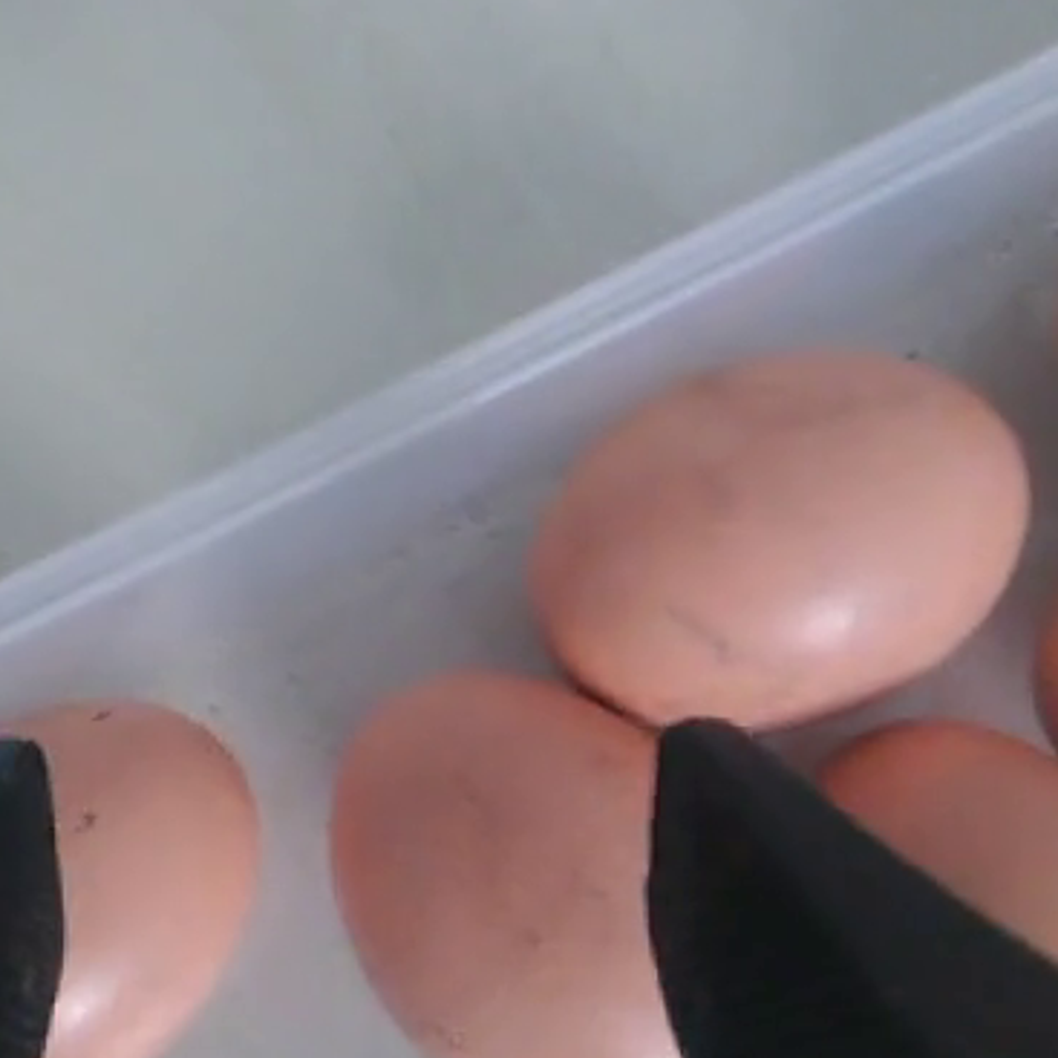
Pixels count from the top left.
<question>From the viewpoint of someone looking out from the camera, is the box @ (347,566) on their left or right?</question>
<answer>left</answer>
<question>If the brown egg @ (794,531) were dragged vertically to the bottom of the photo, would the bottom-right quarter contain it?</question>
<answer>yes</answer>
<question>Which way, left or right, should you tell someone standing behind the camera and facing the same way to turn so the brown egg @ (794,531) is straight ahead?</question>
<answer>right</answer>
